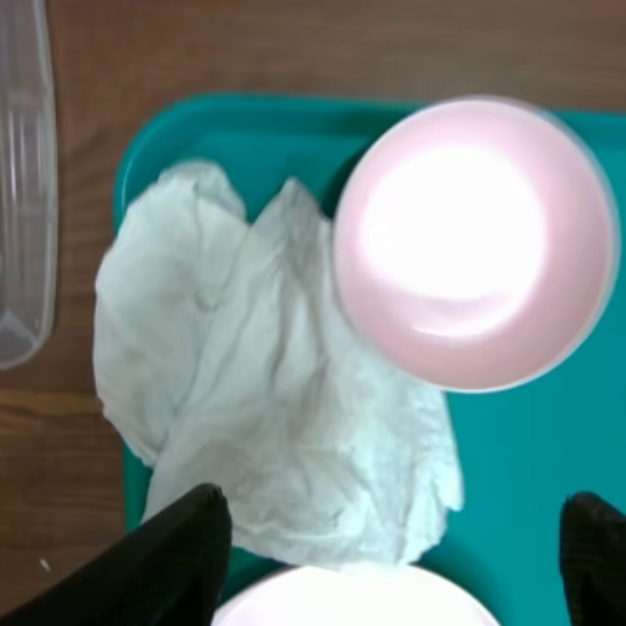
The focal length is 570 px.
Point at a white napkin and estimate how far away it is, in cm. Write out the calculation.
Position in the image: (259, 406)
Edge pixels: (130, 208), (366, 563)
Span in the image = sqrt((366 - 130)**2 + (563 - 208)**2) = 426 px
True span ~ 19.0 cm
Distance from the camera = focal length * true span / span in the image = 570 * 19.0 / 426 = 25.4 cm
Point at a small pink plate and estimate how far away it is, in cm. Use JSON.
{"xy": [479, 232], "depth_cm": 27.2}
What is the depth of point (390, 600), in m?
0.29
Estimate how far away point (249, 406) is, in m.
0.26
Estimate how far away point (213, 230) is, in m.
0.24
